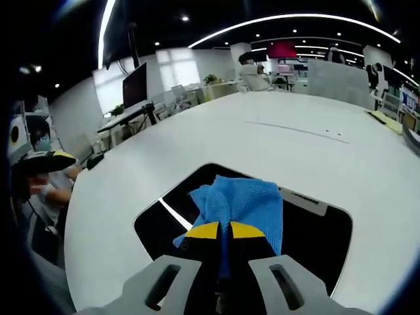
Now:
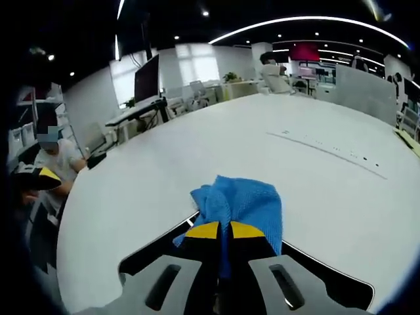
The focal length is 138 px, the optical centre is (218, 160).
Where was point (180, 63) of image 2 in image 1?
[161, 69]
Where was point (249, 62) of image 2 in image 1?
[228, 63]
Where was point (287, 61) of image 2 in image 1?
[265, 59]
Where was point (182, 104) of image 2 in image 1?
[165, 109]
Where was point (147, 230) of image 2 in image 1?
[158, 195]
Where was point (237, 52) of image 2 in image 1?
[216, 54]
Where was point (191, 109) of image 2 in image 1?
[175, 113]
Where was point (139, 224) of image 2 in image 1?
[150, 193]
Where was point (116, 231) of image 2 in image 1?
[129, 204]
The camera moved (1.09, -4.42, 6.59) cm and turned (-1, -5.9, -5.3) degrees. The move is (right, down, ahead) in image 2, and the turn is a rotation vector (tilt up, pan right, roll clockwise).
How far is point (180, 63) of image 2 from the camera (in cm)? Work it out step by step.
Match in image 1: (161, 69)
Lens distortion: too large to triangulate
Depth by eye ≈ 355.3 cm
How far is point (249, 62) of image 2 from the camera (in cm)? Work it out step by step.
Match in image 1: (228, 63)
Lens distortion: too large to triangulate
Depth by eye ≈ 467.5 cm
